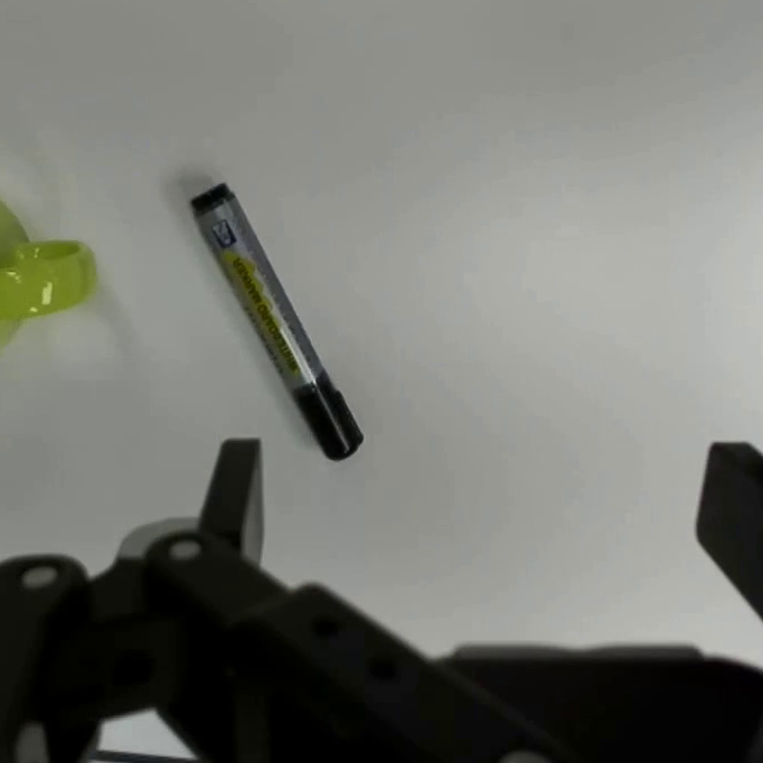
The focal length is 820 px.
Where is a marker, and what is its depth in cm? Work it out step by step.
Location: (222, 218)
Edge pixels: (206, 192), (347, 456)
Size in the image = sqrt((347 - 206)**2 + (456 - 192)**2) = 299 px
Actual size ~ 12.7 cm
Depth = focal length * actual size / size in the image = 820 * 12.7 / 299 = 34.8 cm
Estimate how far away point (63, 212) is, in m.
0.34
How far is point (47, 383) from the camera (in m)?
0.36
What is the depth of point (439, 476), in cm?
38.5
